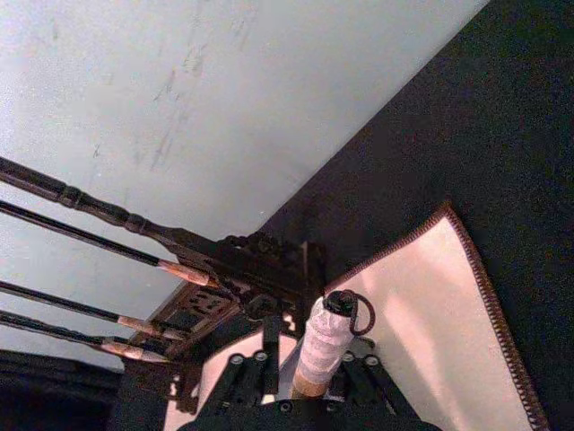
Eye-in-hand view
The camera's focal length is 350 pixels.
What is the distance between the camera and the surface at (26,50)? 30.9cm.
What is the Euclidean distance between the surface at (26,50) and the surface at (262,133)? 22.2cm.
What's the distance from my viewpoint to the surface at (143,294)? 66.0cm.
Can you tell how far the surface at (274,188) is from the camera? 43.5cm.
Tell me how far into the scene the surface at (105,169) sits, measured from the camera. 41.5cm.
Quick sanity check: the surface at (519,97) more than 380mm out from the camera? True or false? False.
